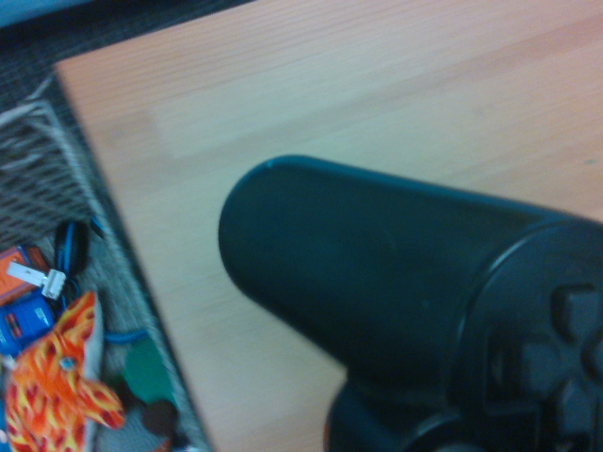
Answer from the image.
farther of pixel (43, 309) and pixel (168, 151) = pixel (43, 309)
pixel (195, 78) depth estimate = 214 mm
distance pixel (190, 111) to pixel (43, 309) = 348 mm
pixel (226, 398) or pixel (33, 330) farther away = pixel (33, 330)
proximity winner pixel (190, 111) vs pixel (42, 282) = pixel (190, 111)
